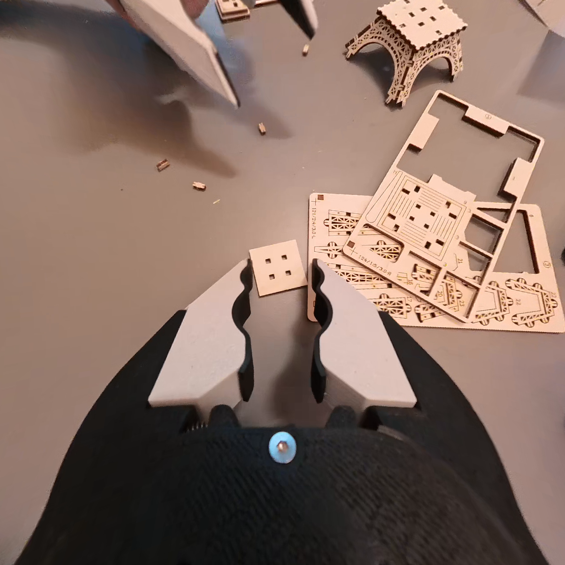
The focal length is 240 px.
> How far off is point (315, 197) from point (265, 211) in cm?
4
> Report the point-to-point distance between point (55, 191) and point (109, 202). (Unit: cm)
4
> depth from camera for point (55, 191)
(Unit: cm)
17
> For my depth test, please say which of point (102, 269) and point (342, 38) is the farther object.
point (342, 38)
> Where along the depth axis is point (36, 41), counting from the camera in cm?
19
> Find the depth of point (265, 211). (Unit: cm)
17
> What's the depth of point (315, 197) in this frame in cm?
17
